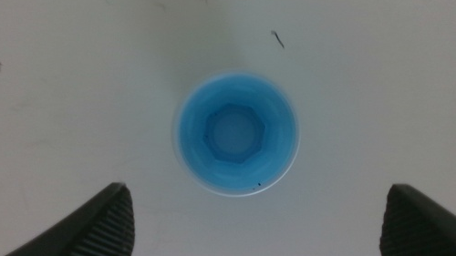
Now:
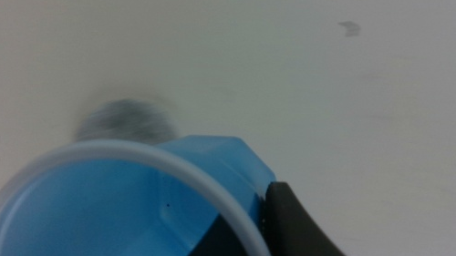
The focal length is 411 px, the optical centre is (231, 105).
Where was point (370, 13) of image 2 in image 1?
[10, 56]
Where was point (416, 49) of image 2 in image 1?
[59, 79]
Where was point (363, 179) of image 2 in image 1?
[40, 214]
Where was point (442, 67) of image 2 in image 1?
[86, 90]
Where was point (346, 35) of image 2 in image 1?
out of view
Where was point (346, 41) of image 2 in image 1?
out of view
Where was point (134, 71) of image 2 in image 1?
out of view
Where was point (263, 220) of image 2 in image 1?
on the gripper
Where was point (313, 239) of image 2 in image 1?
on the gripper
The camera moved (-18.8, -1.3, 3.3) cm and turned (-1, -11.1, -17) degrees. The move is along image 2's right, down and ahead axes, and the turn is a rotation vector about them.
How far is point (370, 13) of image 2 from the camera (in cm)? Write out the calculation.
In image 1: (10, 56)
Lens distortion: small
With the camera's turn undone = (10, 56) rotated by (1, 11.1, 17) degrees = (125, 6)
Disparity in x = 125 - 370 = -245 px
Pixels from centre = 125 - 231 = -106 px
Depth = (focal length * move right - pixels from centre * move ahead) / disparity = (411 * (-18.8) - (-106) * 3.3) / (-245) = (-7726.8 - (-349.8)) / (-245) = -7377 / (-245) = 30.1 cm
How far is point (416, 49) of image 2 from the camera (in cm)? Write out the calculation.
In image 1: (59, 79)
Lens distortion: small
With the camera's turn undone = (59, 79) rotated by (1, 11.1, 17) degrees = (160, 38)
Disparity in x = 160 - 416 = -256 px
Pixels from centre = 160 - 231 = -71 px
Depth = (focal length * move right - pixels from centre * move ahead) / disparity = (411 * (-18.8) - (-71) * 3.3) / (-256) = (-7726.8 - (-234.3)) / (-256) = -7492.5 / (-256) = 29.3 cm
